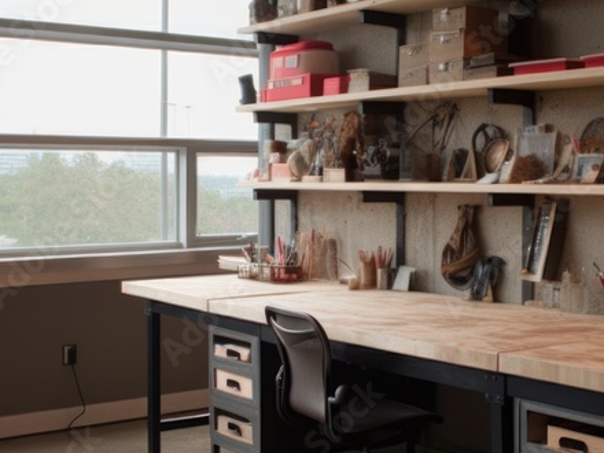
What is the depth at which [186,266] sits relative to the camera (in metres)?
6.33

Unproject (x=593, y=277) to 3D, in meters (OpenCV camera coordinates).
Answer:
(1.12, 0.20, 3.80)

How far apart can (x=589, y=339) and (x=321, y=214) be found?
2373mm

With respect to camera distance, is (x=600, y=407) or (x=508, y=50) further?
(x=508, y=50)

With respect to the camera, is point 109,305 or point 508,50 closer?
point 508,50

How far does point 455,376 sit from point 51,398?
326 cm

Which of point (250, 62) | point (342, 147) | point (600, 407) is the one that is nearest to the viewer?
point (600, 407)

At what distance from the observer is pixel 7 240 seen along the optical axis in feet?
19.4

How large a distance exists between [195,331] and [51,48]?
1.93 metres

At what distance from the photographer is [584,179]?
3574 millimetres

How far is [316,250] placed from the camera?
528cm

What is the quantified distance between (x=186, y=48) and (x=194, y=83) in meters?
0.23

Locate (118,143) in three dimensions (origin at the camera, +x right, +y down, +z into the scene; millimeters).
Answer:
(-1116, -509, 6234)

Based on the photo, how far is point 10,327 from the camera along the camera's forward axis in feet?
18.7

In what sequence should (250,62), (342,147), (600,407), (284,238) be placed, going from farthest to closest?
(250,62) > (284,238) > (342,147) > (600,407)

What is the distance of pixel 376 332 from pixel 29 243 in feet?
10.2

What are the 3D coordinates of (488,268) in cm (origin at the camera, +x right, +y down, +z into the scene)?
(79, 18, 422)

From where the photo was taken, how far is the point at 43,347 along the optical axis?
5.81 metres

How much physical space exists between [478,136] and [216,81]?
274cm

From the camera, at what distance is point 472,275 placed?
14.1 ft

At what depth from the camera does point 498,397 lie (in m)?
3.04

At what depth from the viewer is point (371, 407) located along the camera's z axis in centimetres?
388

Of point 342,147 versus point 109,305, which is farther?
point 109,305
